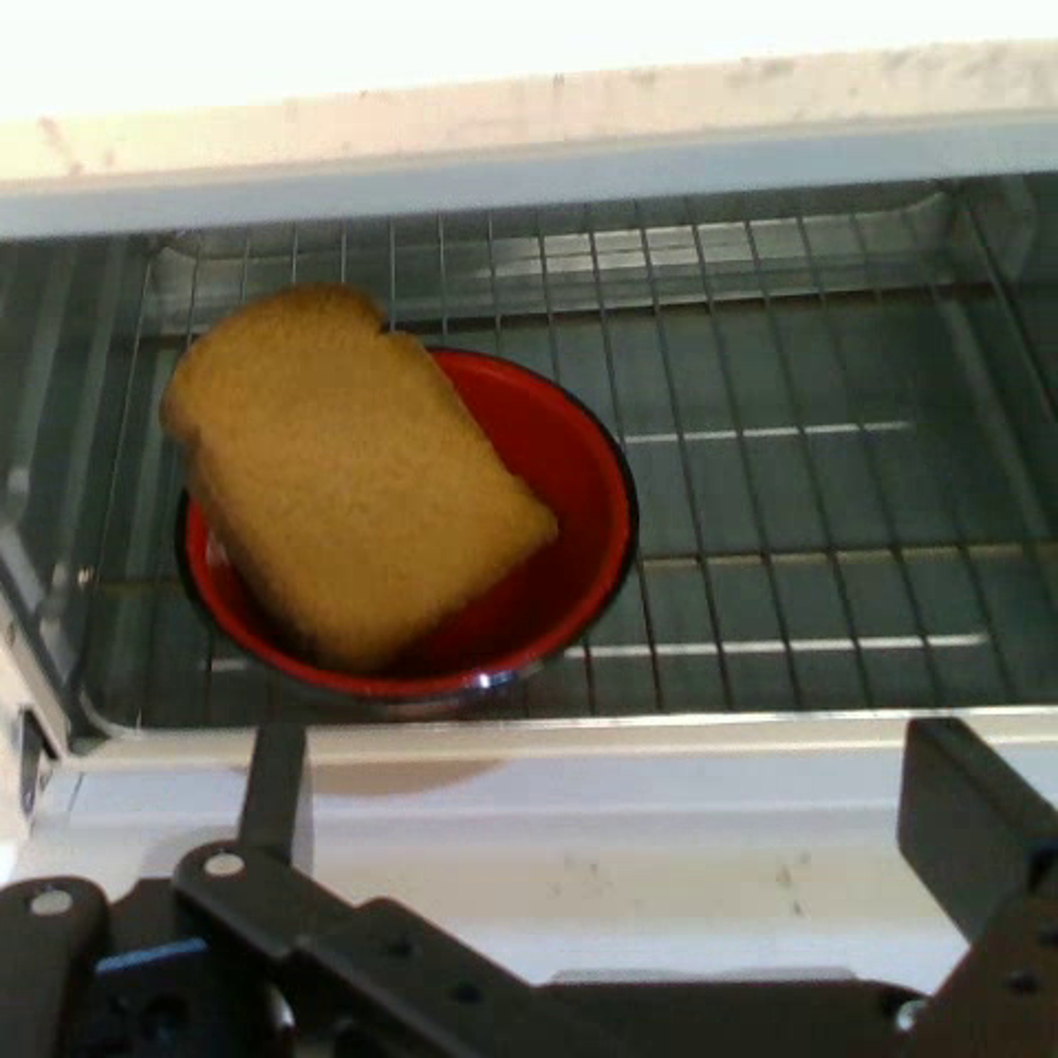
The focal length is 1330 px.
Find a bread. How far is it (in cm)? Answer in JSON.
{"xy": [360, 501], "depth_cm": 45.9}
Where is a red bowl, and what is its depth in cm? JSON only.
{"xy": [545, 435], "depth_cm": 47.6}
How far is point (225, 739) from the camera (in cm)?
48.4
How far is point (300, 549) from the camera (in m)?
0.45
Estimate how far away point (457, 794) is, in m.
0.46
